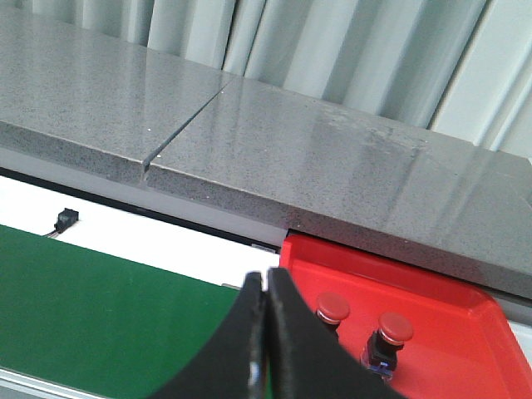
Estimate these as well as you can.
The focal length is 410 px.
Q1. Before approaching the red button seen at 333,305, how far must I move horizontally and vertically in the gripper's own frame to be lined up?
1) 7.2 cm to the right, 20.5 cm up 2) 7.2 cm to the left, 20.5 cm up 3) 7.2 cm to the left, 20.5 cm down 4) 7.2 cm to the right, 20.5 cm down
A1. 4)

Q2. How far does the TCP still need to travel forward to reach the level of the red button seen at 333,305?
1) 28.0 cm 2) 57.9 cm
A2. 1)

